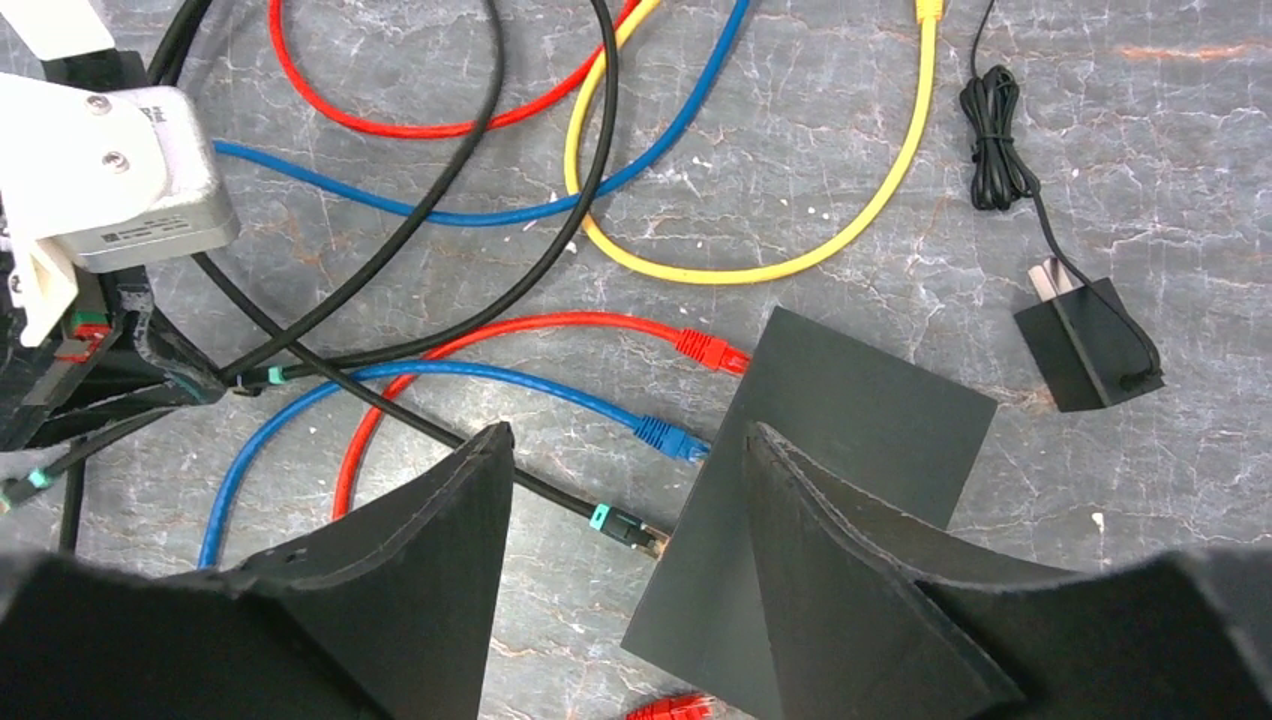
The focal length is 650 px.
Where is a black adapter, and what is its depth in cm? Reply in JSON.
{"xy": [1083, 344], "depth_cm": 25.5}
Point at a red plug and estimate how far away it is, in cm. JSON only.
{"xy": [699, 345], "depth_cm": 28.9}
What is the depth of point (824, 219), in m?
0.307
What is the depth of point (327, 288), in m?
0.328
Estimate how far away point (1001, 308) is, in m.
0.293
